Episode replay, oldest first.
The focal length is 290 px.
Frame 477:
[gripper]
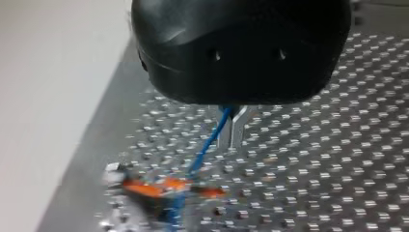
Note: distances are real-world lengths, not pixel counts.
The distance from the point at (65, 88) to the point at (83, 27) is 11.0 centimeters.
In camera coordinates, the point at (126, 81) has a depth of 34.3 centimeters.
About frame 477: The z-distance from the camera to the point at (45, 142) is 30.8 centimeters.
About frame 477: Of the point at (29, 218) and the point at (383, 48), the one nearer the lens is the point at (29, 218).
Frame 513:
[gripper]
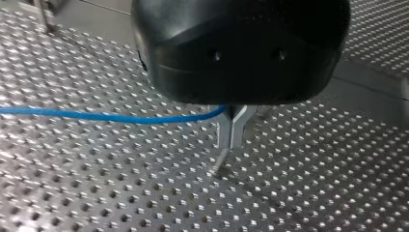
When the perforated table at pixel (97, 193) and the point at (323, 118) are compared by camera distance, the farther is the point at (323, 118).
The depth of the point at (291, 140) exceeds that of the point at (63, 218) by 10.7 centimeters.
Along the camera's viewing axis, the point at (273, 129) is 39.8 centimeters out.
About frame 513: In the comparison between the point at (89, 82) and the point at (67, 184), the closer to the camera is the point at (67, 184).
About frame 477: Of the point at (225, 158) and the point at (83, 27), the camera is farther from the point at (83, 27).
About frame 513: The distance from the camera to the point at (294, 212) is 33.6 centimeters.
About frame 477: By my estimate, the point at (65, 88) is 35.0 centimeters from the camera.
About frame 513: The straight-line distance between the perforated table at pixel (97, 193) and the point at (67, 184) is 3.1 centimeters.
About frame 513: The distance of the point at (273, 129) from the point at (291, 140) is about 2.8 centimeters.
